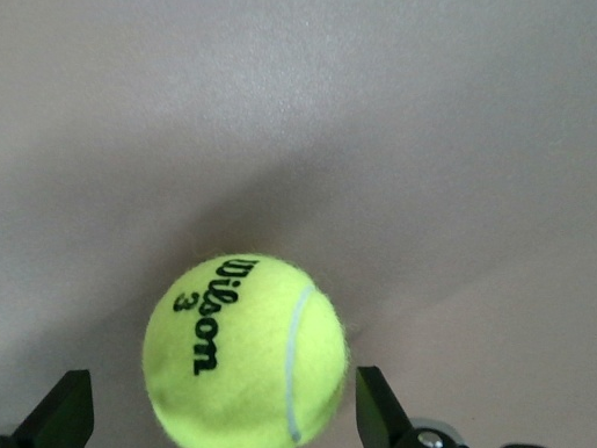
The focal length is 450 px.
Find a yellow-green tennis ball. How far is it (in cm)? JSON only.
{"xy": [245, 347], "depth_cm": 12.9}
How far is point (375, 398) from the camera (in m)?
0.126
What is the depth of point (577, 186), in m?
0.184
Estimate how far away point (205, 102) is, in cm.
16.9
